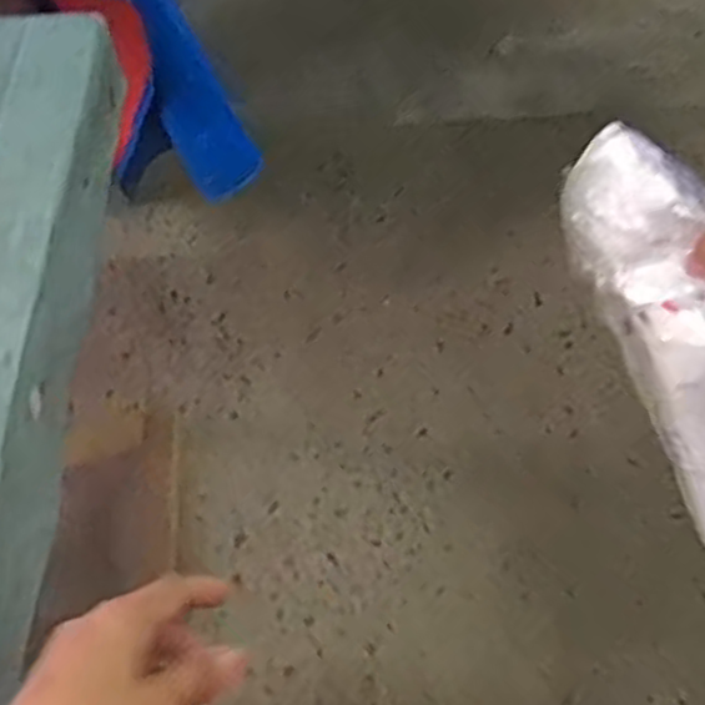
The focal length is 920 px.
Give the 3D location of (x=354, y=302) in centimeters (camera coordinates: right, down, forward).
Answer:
(0.4, -9.2, 169.1)

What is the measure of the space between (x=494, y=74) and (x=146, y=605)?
5.952 ft

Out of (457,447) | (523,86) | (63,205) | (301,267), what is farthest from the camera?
(523,86)

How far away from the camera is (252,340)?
1670 millimetres

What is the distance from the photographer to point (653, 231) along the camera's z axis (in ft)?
1.627

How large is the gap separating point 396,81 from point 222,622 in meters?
1.204

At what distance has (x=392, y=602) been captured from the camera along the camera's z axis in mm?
1425

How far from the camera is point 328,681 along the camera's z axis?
1371mm

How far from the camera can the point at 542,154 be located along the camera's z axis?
203.2 centimetres

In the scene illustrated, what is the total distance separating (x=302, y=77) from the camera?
6.646 feet

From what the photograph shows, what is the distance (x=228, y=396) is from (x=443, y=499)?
391 millimetres

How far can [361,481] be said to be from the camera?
149.6cm

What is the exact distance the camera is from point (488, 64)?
2024mm

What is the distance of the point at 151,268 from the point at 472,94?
0.840 m

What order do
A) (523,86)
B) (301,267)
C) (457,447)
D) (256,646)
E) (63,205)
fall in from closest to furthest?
(63,205)
(256,646)
(457,447)
(301,267)
(523,86)

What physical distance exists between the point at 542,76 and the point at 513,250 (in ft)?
1.861

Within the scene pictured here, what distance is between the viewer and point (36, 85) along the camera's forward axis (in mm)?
738

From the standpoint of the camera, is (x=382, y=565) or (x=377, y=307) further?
(x=377, y=307)

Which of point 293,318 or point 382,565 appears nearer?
point 382,565

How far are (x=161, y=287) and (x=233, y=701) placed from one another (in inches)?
28.52

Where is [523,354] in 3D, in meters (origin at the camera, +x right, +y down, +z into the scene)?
(0.296, 0.003, 1.612)

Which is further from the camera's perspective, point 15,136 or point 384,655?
point 384,655

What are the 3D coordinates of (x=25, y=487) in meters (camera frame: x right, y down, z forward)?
(-0.212, 0.087, 0.605)
